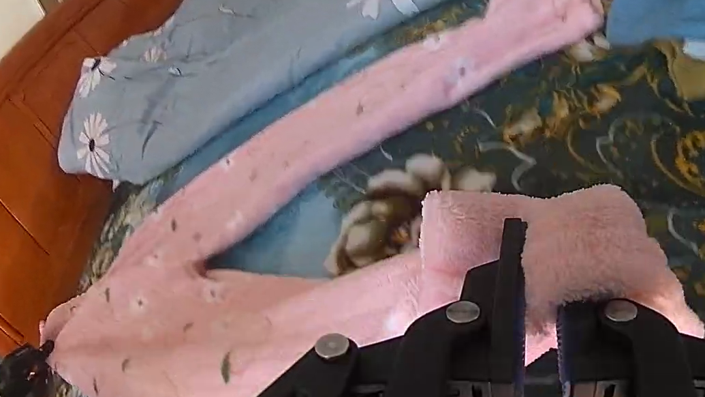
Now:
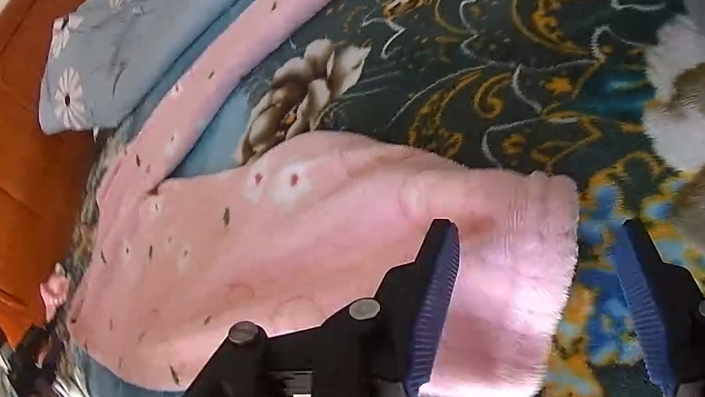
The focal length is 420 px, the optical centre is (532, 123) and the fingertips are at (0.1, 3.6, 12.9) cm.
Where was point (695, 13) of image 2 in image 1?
out of view
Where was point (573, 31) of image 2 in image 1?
out of view
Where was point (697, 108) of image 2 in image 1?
out of view
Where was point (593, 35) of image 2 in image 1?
out of view
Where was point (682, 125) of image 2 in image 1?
out of view
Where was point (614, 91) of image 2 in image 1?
out of view
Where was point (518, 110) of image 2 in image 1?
[677, 249]
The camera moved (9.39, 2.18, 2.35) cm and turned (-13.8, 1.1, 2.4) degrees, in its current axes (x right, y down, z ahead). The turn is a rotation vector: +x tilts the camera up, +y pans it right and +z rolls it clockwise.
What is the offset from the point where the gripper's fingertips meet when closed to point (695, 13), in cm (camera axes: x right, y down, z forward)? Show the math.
Match in image 1: out of view, so can't triangulate
Estimated depth ≈ 14.2 cm
Right of the camera ≈ 6.0 cm
Down from the camera ≈ -4.0 cm
Offset = (right, down, depth) - fingertips = (6.0, -4.0, 14.2) - (0.1, 3.6, 12.9) = (5.9, -7.6, 1.3) cm
Would the fingertips close on that exact spot? no
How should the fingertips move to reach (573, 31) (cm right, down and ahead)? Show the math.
Match in image 1: out of view, so can't triangulate
Estimated depth ≈ 24.2 cm
Right of the camera = (x - centre x) × depth / focal length = (573 - 532) × 24.2 / 420 = 2.4 cm
Down from the camera = (y - centre y) × depth / focal length = (31 - 123) × 24.2 / 420 = -5.3 cm
Offset = (right, down, depth) - fingertips = (2.4, -5.3, 24.2) - (0.1, 3.6, 12.9) = (2.3, -8.9, 11.3) cm
Would the fingertips close on that exact spot? no
